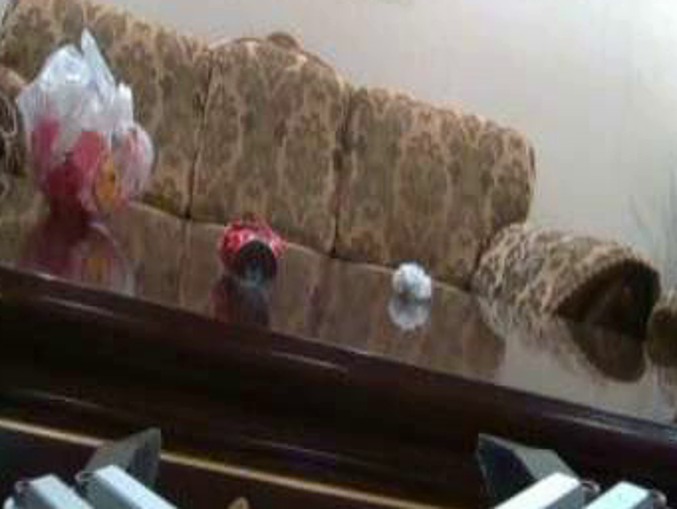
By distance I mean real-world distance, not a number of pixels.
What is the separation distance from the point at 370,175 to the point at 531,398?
1787 millimetres

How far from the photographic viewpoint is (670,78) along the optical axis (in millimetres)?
2951

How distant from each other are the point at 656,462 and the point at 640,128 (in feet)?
8.440

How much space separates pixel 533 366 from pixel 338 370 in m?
0.274

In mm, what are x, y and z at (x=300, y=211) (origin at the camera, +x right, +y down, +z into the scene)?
(-139, -116, 2307)

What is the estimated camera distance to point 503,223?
8.121 ft

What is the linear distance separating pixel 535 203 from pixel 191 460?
8.276 feet

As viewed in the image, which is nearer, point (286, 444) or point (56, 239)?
point (286, 444)

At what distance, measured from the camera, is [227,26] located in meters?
2.548

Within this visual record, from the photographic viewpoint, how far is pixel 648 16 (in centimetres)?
290.6

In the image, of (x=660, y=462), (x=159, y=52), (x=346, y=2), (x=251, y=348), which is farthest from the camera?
(x=346, y=2)

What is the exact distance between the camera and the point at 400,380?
58.3 cm

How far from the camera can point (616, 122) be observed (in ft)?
9.586

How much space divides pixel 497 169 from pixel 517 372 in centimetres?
187.2

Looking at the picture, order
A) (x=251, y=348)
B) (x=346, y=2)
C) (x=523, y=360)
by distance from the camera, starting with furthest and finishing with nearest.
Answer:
(x=346, y=2) → (x=523, y=360) → (x=251, y=348)

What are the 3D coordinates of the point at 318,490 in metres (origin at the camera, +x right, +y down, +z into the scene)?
(-0.020, 0.163, 0.603)

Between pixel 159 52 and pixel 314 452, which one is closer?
pixel 314 452

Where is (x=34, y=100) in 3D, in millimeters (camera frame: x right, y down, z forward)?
(-379, -144, 771)

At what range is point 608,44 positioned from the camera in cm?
288.2

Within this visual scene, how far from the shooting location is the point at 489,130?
2.499 m

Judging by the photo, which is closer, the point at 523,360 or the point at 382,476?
the point at 382,476

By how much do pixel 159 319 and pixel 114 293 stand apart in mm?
42

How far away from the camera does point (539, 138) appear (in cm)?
285.7
